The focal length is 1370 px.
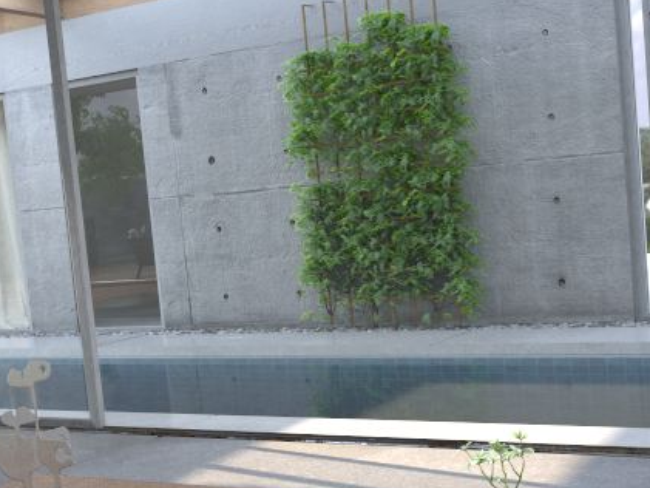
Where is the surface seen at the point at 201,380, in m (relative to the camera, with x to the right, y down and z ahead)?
(-0.90, 1.00, 9.97)

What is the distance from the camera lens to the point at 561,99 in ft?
34.9

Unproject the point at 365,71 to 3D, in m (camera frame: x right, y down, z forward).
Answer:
(0.31, -1.37, 11.21)

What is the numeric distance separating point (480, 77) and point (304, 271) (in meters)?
2.18

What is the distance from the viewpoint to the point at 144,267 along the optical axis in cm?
1309

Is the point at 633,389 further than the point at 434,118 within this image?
No

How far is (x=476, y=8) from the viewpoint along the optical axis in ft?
35.9

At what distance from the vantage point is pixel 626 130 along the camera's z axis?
411 inches

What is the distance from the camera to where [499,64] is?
35.7 ft

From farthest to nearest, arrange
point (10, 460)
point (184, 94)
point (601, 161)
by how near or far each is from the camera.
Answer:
point (184, 94)
point (601, 161)
point (10, 460)

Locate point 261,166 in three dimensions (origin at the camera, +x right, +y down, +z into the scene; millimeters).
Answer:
(-564, -684, 12156)

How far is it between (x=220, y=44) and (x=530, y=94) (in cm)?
297

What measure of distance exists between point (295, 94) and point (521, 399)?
14.4ft

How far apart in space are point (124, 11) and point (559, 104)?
436 centimetres

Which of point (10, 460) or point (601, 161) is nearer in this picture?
point (10, 460)

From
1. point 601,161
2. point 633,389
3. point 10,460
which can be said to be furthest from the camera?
point 601,161

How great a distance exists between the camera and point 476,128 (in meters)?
11.0

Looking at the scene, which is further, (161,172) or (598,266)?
(161,172)

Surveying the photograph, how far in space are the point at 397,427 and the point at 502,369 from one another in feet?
7.11

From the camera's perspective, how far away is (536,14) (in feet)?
35.0

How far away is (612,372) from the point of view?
875 centimetres

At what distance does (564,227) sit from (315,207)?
212cm

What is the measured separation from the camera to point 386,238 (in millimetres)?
11364
